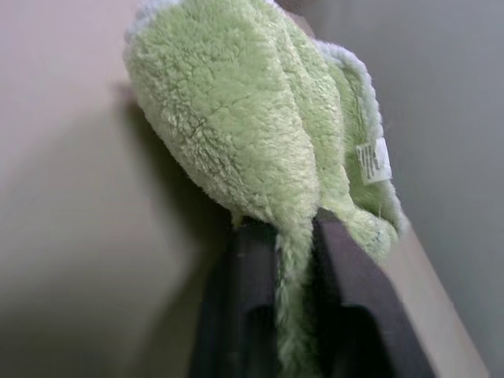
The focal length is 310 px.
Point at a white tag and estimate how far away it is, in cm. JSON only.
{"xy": [372, 160], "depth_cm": 13.4}
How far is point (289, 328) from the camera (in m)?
0.068
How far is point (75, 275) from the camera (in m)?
0.085
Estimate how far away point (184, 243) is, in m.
0.111
